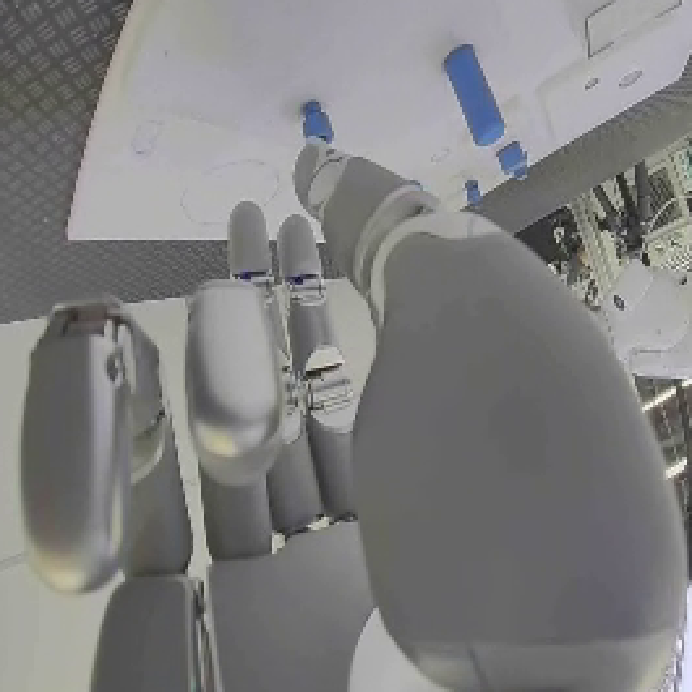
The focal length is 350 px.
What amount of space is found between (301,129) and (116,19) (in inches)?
4.22

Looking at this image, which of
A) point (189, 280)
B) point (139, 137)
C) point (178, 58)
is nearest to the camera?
point (178, 58)

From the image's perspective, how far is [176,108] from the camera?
0.130 m

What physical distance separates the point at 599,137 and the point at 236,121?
41.7 cm

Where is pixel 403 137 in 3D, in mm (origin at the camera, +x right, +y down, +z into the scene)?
(37, -113, 217)

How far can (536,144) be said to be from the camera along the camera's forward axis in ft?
0.909

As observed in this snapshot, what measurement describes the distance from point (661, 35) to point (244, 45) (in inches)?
11.10

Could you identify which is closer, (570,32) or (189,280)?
(570,32)

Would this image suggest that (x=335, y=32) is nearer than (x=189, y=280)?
Yes

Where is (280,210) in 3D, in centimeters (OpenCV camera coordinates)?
(-5.1, -8.1, 25.6)

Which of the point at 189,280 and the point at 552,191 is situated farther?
the point at 552,191

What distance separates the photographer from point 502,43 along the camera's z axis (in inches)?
5.90

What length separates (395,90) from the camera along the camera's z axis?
0.559 ft

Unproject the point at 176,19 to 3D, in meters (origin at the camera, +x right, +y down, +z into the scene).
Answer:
(-0.062, -0.088, 0.093)

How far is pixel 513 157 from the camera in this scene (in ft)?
0.774

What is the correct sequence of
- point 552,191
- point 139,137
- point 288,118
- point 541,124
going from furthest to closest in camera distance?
point 552,191, point 541,124, point 288,118, point 139,137

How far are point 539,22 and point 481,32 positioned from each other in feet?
0.117

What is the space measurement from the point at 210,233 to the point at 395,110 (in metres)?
0.150

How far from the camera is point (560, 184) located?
456 mm

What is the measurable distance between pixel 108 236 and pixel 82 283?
0.064 metres

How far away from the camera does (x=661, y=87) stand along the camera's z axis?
22.4cm

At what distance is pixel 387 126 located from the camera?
20.2 cm

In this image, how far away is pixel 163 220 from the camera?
0.206 m
